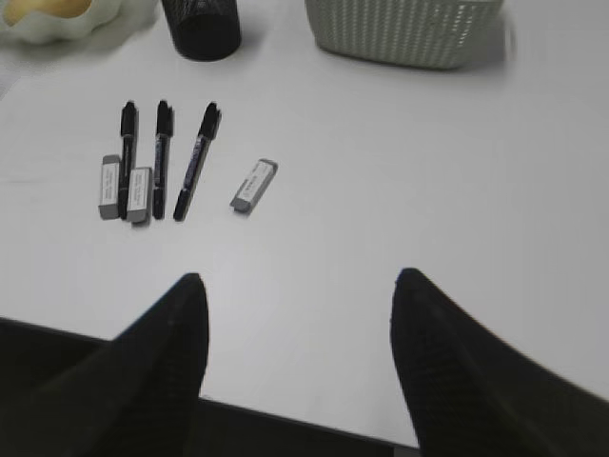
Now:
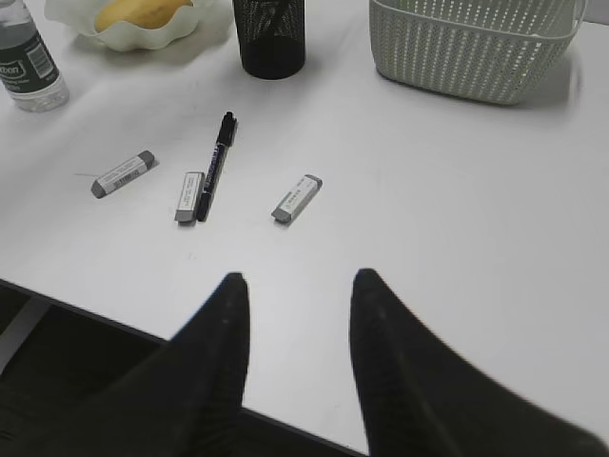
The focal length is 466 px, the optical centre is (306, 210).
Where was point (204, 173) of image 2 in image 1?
[151, 168]
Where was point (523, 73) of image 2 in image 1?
[462, 37]
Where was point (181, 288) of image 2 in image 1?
[144, 293]
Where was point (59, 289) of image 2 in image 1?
[10, 312]
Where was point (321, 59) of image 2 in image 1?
[257, 34]
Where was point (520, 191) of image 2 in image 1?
[470, 154]
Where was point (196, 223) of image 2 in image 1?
[152, 221]
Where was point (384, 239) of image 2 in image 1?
[346, 217]
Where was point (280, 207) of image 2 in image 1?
[238, 196]
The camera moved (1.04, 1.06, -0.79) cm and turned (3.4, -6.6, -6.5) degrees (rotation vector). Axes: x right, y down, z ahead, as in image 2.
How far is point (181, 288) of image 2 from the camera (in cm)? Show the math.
Match in image 1: (144, 293)
Lens distortion: small
Corrected for the turn = (144, 293) rotated by (-3.4, 6.6, 6.5) degrees = (191, 303)
Parallax in y = 303 - 288 = 15 px
Pixels from centre = 303 - 210 = 93 px
Depth = (focal length * move down - pixels from centre * move ahead) / parallax = (466 * 1.06 - 93 * (-0.79)) / 15 = (493.96 - (-73.47)) / 15 = 567.43 / 15 = 37.8 cm
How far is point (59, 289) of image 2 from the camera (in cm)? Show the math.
Match in image 1: (10, 312)
Lens distortion: small
Corrected for the turn = (10, 312) rotated by (-3.4, 6.6, 6.5) degrees = (67, 304)
Parallax in y = 304 - 289 = 15 px
Pixels from centre = 304 - 210 = 94 px
Depth = (focal length * move down - pixels from centre * move ahead) / parallax = (466 * 1.06 - 94 * (-0.79)) / 15 = (493.96 - (-74.26)) / 15 = 568.22 / 15 = 37.9 cm
